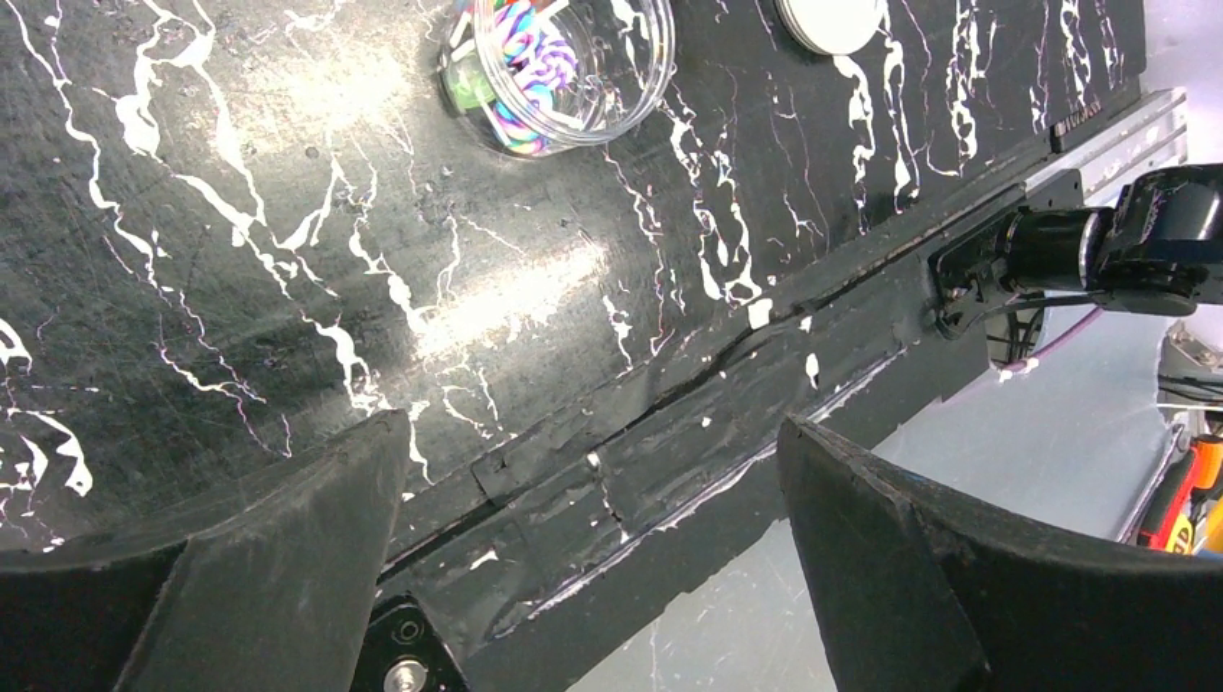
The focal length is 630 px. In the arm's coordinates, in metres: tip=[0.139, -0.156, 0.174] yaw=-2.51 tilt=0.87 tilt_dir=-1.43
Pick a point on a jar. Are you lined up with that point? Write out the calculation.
Jar: pixel (558, 65)
Where the gripper would land if lowered straight down: (423, 347)
Offset right in the image ~ 0.063 m
Offset up in the image ~ 0.130 m
Image right, in the arm's axes = (cos(yaw), sin(yaw)) = (cos(-2.51), sin(-2.51)) = (-0.807, -0.590)
Image up, in the arm's axes = (-sin(yaw), cos(yaw)) = (0.590, -0.807)
Move = offset right * image right + offset up * image up = 0.063 * (-0.807, -0.590) + 0.130 * (0.590, -0.807) = (0.026, -0.142) m
Target = tip + move = (0.139, -0.156) + (0.026, -0.142) = (0.165, -0.298) m
Length of the move = sqrt(0.026**2 + (-0.142)**2) = 0.144 m
Lined up (within 0.02 m)? 0.144 >= 0.02, so no
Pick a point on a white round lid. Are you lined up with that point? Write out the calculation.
White round lid: pixel (838, 32)
Where the gripper would land if lowered straight down: (423, 347)
Offset right in the image ~ 0.249 m
Offset up in the image ~ 0.178 m
Image right, in the arm's axes = (cos(yaw), sin(yaw)) = (cos(-2.51), sin(-2.51)) = (-0.807, -0.590)
Image up, in the arm's axes = (-sin(yaw), cos(yaw)) = (0.590, -0.807)
Move = offset right * image right + offset up * image up = 0.249 * (-0.807, -0.590) + 0.178 * (0.590, -0.807) = (-0.096, -0.291) m
Target = tip + move = (0.139, -0.156) + (-0.096, -0.291) = (0.043, -0.447) m
Length of the move = sqrt((-0.096)**2 + (-0.291)**2) = 0.306 m
Lined up (within 0.02 m)? 0.306 >= 0.02, so no
